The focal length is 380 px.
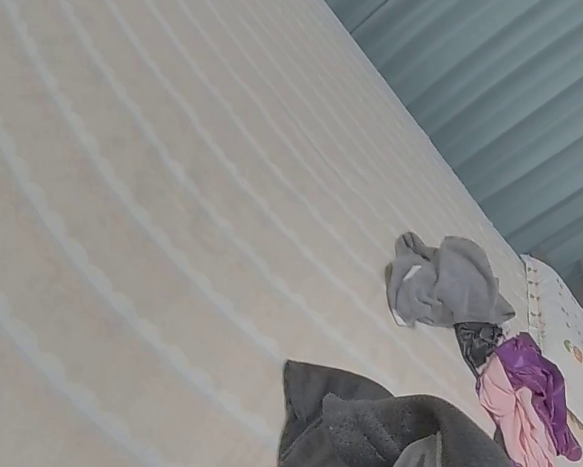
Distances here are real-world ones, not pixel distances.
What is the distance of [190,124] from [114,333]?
27.9 centimetres

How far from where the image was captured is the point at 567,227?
1441 mm

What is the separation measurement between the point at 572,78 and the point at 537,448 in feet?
4.82

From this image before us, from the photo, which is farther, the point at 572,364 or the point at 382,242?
the point at 572,364

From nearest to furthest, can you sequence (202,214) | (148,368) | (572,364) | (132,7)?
(148,368) → (202,214) → (132,7) → (572,364)

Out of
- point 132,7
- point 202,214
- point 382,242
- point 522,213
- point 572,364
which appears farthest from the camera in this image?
point 522,213

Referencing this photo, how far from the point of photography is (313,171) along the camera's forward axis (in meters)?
0.63

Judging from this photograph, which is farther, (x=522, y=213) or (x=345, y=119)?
(x=522, y=213)

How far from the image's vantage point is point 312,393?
1.200 ft

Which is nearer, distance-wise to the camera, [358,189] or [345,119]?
[358,189]

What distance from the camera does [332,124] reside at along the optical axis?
2.570ft

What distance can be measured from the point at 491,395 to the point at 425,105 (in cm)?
136.4

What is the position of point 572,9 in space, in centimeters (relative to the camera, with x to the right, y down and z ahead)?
(103.8, -95.7, 113.4)

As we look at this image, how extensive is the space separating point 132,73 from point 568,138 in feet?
5.24

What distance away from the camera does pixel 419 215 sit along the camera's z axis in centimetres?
83.3

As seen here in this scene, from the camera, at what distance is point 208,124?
20.44 inches

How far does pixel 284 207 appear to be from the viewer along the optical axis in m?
0.53

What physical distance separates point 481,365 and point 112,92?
68.5 cm

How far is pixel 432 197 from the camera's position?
973 mm

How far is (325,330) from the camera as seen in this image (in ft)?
1.46

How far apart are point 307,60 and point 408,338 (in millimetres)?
671

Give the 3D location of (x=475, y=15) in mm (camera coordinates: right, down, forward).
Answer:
(687, -935, 1353)

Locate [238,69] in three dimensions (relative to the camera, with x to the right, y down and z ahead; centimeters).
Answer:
(-10.0, -26.6, 64.2)
